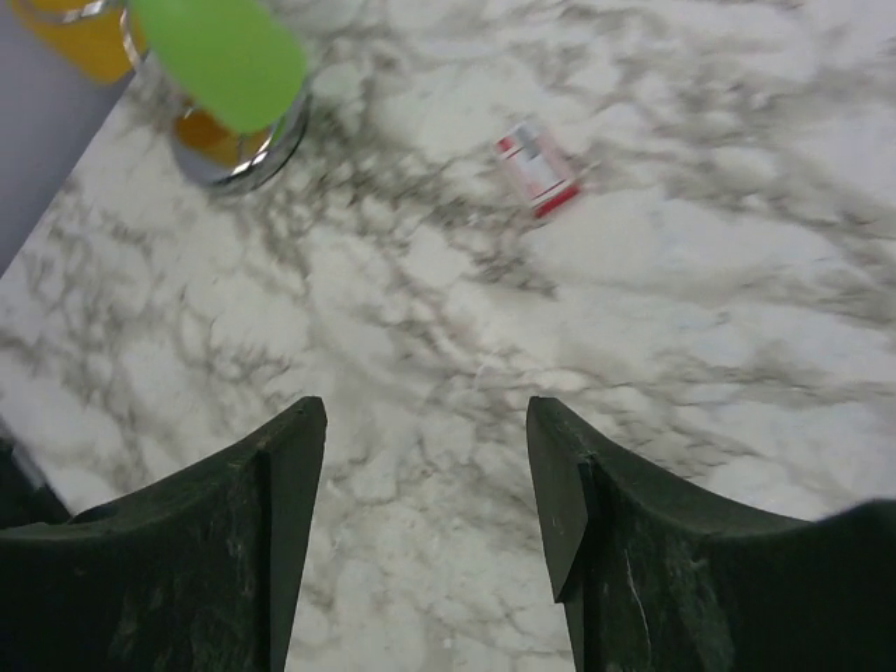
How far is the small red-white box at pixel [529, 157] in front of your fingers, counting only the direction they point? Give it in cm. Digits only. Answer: 26.5
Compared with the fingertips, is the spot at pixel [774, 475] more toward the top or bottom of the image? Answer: bottom
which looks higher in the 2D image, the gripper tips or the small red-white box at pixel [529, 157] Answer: the small red-white box at pixel [529, 157]
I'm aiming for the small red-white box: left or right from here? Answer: right
